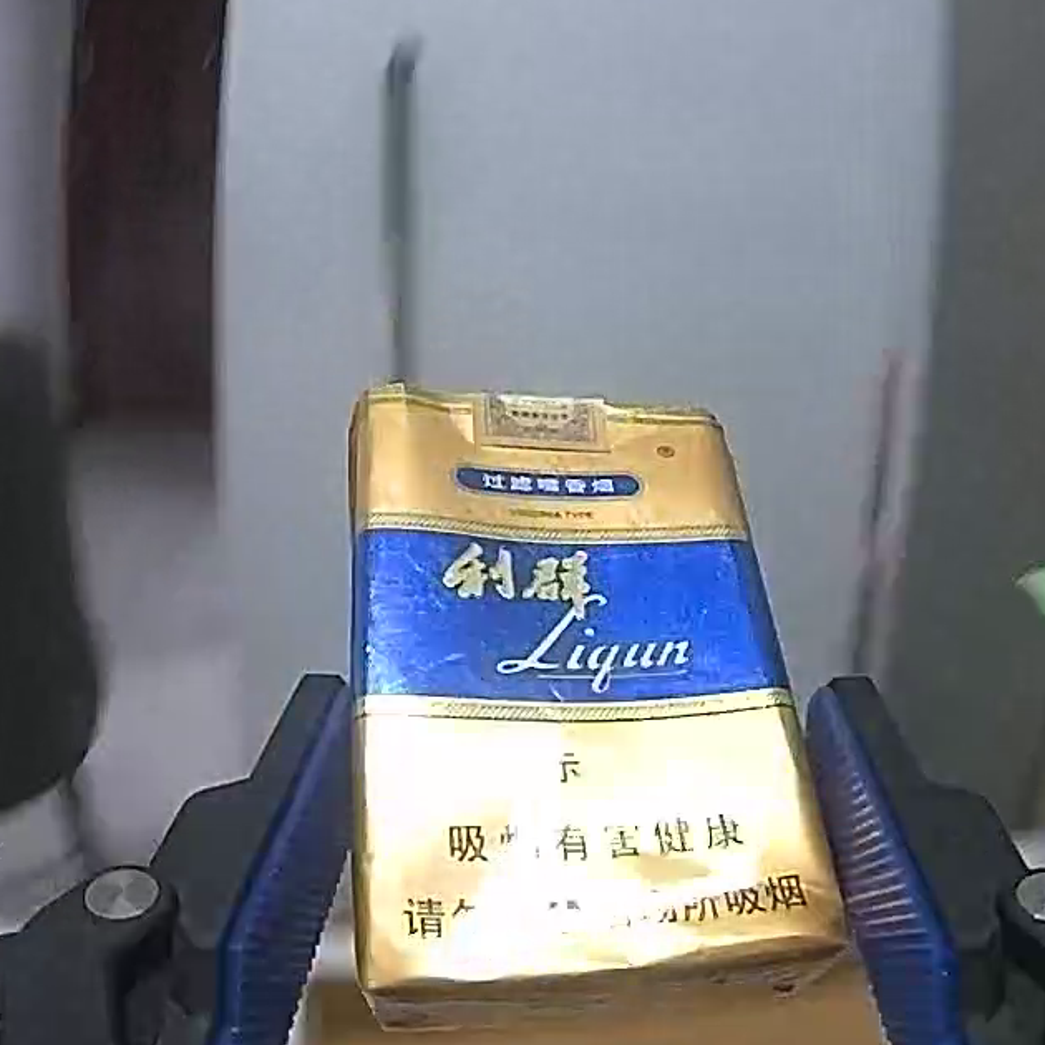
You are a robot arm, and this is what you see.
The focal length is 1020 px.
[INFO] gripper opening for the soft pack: 0.053 meters
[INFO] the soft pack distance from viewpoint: 0.117 meters
